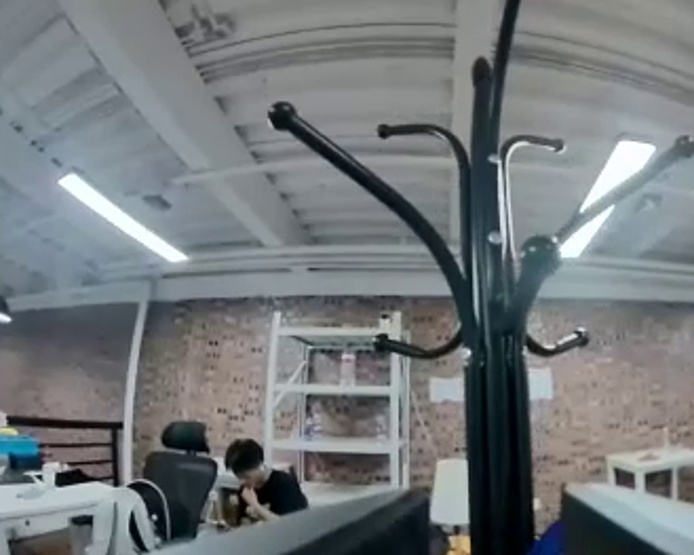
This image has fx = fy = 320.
Prompt: Estimate how far the surface at [359, 129] lies from the surface at [218, 218] in the physical scene. (Unit: metres) Number only.
Response: 1.71

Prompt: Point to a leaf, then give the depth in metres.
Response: No leaf in this image.

